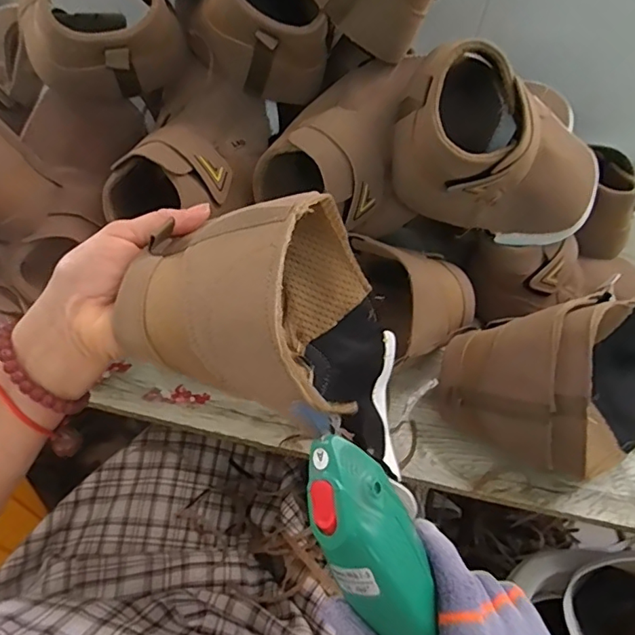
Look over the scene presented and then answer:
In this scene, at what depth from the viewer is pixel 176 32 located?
517 millimetres

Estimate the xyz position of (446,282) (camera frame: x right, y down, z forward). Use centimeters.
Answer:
(13.4, -3.6, 53.0)

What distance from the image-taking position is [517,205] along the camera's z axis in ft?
1.81

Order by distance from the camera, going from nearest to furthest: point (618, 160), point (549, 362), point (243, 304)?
point (243, 304) → point (549, 362) → point (618, 160)

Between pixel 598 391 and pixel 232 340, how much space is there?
470mm

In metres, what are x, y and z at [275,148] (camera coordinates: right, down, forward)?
(-0.041, -0.163, 0.492)

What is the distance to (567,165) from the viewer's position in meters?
0.54

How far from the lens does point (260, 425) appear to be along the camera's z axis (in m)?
0.54

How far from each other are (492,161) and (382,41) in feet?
0.60

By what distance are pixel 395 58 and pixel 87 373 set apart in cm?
43.4

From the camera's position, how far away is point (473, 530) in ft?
3.12

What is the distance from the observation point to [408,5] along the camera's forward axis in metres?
0.47

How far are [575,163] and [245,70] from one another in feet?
1.19

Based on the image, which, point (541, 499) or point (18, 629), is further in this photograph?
point (541, 499)

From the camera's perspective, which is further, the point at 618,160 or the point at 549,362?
the point at 618,160

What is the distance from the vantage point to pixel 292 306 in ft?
1.23

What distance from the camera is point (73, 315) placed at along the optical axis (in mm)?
289

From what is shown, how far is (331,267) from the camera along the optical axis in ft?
1.25

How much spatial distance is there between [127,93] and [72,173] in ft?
0.34

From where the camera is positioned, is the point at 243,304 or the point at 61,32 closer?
the point at 243,304

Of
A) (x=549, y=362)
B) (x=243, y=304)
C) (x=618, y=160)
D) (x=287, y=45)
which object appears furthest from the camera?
(x=618, y=160)

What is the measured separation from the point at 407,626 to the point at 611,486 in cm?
38.6

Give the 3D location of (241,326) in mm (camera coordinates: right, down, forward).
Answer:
(-36, 4, 242)
